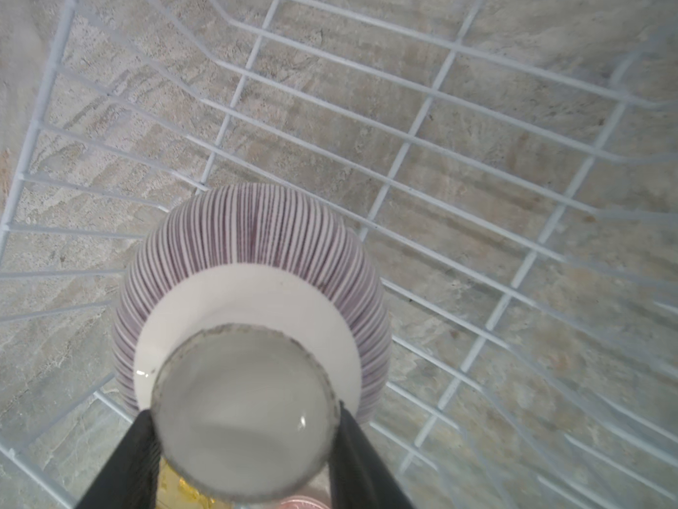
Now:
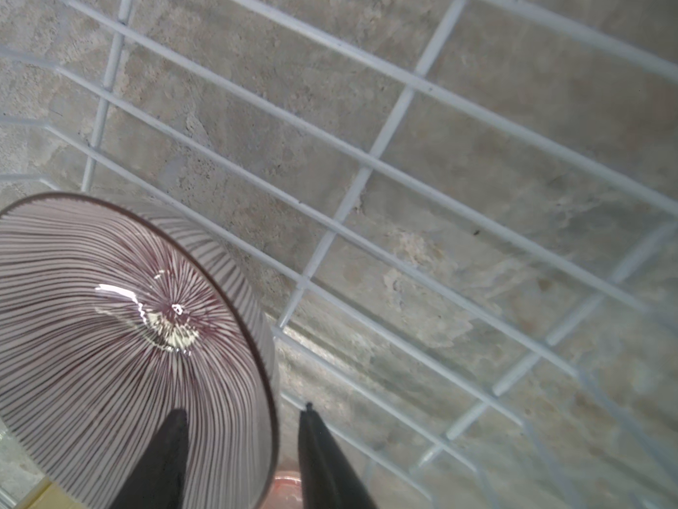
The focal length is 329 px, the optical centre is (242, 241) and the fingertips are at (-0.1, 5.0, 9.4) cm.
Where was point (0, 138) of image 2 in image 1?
[92, 233]
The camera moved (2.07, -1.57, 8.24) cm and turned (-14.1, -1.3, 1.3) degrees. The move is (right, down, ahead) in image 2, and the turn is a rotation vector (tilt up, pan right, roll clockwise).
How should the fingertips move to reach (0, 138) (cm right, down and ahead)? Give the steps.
Match in image 1: (92, 233)
Lens distortion: small
Without the rotation = (92, 233) rotated by (14.1, 1.3, -1.3) degrees = (95, 154)
Disparity in x = 95 − 0 = 95 px
Pixels from centre = 95 − 242 = -147 px
Depth = (focal length × move right − pixels from centre × move ahead) ÷ disparity = (329 × 2.07 − (-147) × 8.24) ÷ 95 = (681.03 − (-1211.28)) ÷ 95 = 1892.31 ÷ 95 = 19.9 cm
Right of the camera ≈ -14.6 cm
Down from the camera ≈ -5.8 cm
From the fingertips = (right, down, depth) − fingertips = (-14.6, -5.8, 19.9) − (-0.1, 5.0, 9.4) = (-14.5, -10.8, 10.5) cm
If I closed now, would that point be between the fingertips? no
